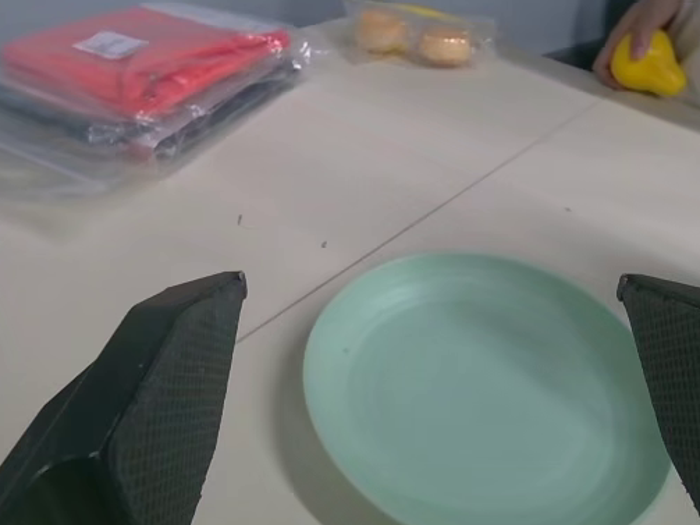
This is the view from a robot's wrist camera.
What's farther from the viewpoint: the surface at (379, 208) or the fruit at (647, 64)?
The fruit at (647, 64).
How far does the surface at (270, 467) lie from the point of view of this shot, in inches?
10 inches.
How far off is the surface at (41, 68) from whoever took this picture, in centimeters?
46 centimeters.
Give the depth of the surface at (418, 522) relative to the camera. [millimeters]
227 millimeters.
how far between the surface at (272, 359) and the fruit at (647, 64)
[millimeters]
590 millimeters.
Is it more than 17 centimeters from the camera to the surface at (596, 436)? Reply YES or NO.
YES.
